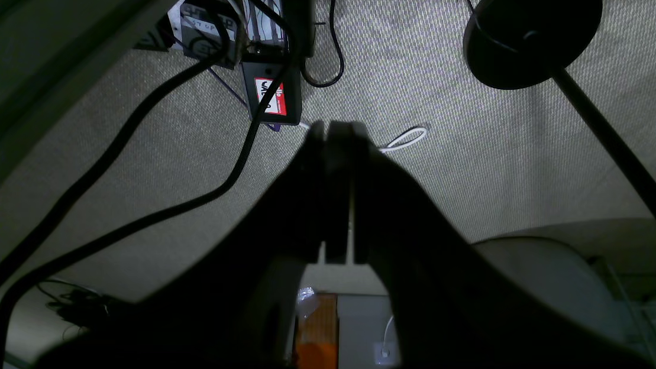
**Depth difference? the woven carpet floor @ (467, 139) vs. the spot at pixel (384, 3).
(1) 6 in (2) 9 in (3) 13 in**
2

**Kindly provide the distance between the spot at pixel (439, 161) and the woven carpet floor @ (467, 139).
(1) 2 in (2) 4 in (3) 6 in (4) 1 in**
2

**Please report the distance between the lens and the spot at pixel (439, 161).
(1) 16 in (2) 22 in (3) 32 in (4) 11 in**
3

